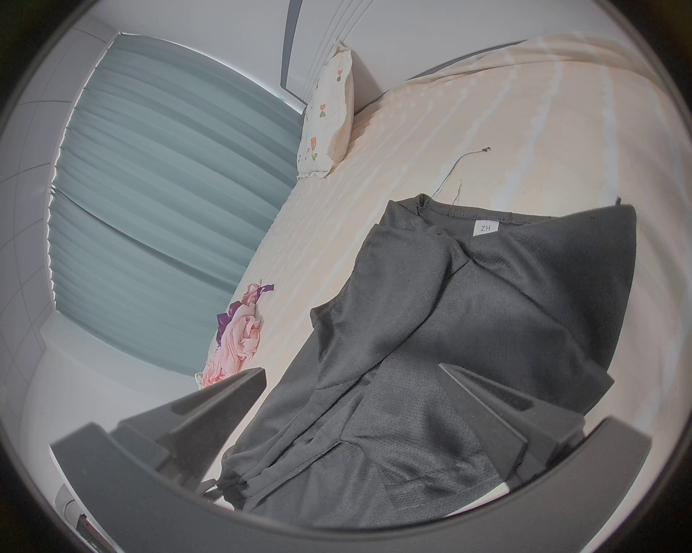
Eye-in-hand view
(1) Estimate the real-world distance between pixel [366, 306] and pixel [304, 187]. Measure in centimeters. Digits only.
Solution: 75.6
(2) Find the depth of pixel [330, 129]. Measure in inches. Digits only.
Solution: 18.1
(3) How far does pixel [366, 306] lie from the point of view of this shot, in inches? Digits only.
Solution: 6.7
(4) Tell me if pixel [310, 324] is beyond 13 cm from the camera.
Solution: yep
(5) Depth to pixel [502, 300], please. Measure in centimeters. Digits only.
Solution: 8.4
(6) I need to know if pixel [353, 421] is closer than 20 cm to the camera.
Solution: yep
